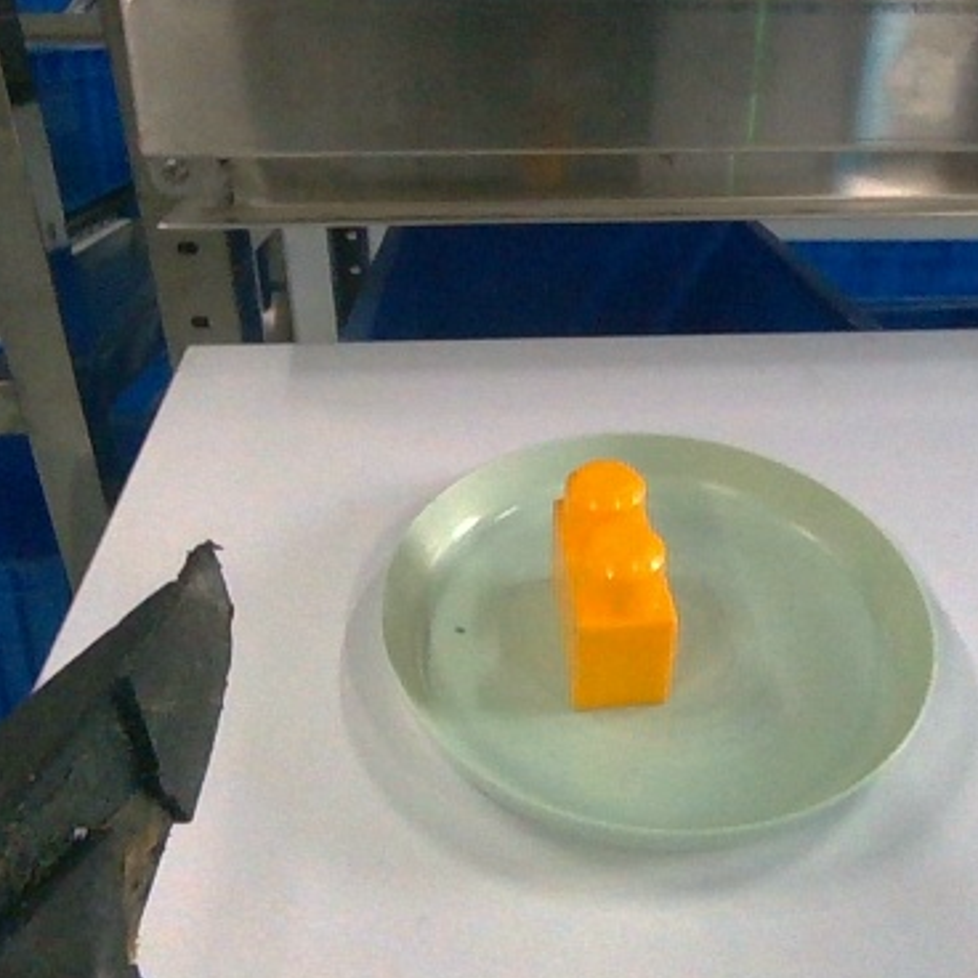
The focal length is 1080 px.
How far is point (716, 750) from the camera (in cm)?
32.4
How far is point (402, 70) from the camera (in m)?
0.440
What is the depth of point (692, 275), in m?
1.045
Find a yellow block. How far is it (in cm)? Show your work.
Pixel: (612, 588)
Edge pixels: (599, 460), (630, 707)
Size in pixels = sqrt((630 - 599)^2 + (707 - 460)^2) = 249 px
True size: about 7.8 cm
Depth = focal length * true size / size in pixels = 1080 * 7.8 / 249 = 33.8 cm
